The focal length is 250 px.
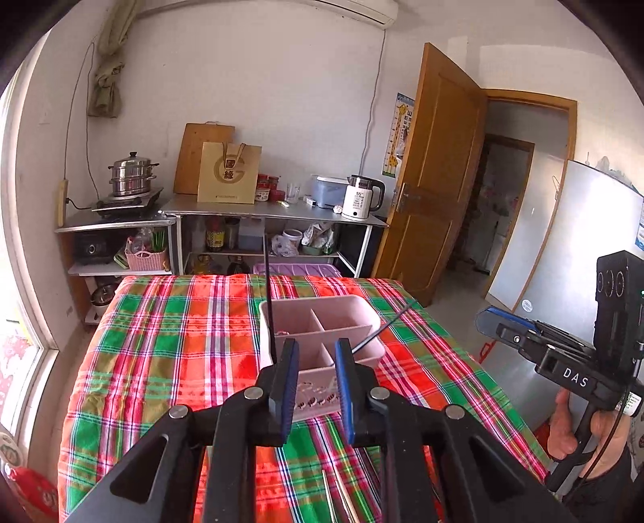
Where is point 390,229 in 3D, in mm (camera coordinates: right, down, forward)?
(419, -304, 1395)

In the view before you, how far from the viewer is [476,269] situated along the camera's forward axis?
3317 millimetres

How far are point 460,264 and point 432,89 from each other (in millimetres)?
2709

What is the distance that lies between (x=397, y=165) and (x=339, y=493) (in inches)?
76.10

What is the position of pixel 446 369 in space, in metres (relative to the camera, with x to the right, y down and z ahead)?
(0.258, 0.178, 0.429)

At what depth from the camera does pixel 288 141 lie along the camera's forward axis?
1.35 m

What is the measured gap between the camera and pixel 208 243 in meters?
1.37

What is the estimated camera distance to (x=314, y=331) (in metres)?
0.33

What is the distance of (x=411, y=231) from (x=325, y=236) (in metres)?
0.56

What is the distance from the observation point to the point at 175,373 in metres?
0.31

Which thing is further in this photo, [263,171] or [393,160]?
[393,160]

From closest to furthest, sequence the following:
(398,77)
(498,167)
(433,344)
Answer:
1. (433,344)
2. (398,77)
3. (498,167)

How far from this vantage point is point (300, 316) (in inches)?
12.88

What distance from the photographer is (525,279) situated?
2.01 m

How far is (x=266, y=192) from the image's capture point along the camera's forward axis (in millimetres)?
1325

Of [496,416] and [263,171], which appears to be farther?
[263,171]

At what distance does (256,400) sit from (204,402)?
11.08 inches
